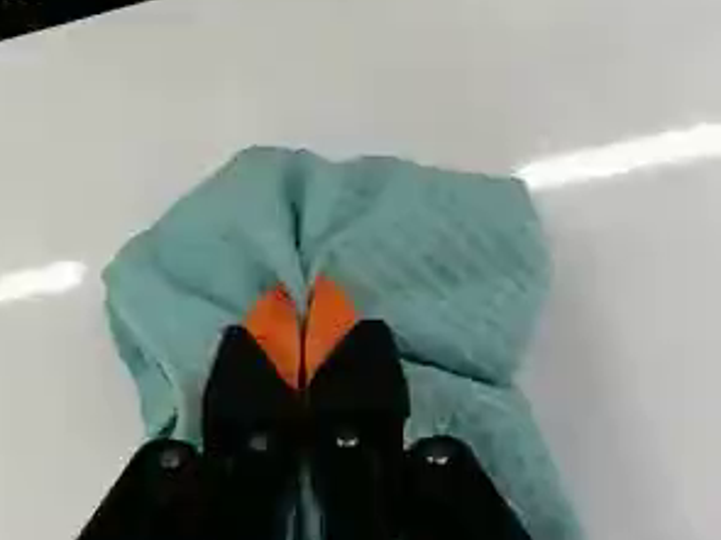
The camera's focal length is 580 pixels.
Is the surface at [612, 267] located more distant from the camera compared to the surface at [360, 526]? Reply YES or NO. YES
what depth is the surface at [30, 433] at 24.9 cm
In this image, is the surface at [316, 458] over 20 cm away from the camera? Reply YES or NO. NO
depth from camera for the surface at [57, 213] 27.4 cm
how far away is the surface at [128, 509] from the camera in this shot 11.4 cm
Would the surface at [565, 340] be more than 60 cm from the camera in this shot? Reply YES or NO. NO
